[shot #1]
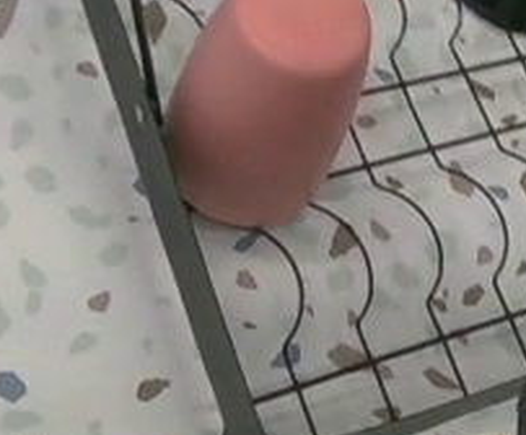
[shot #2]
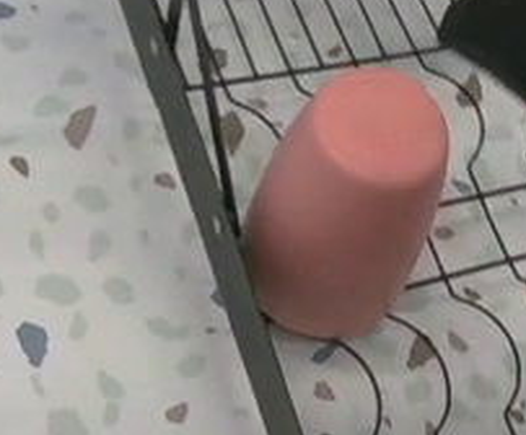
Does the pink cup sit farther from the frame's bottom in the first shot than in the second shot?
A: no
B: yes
B
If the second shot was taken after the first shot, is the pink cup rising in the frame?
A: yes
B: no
B
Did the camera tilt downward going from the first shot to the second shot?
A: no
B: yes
A
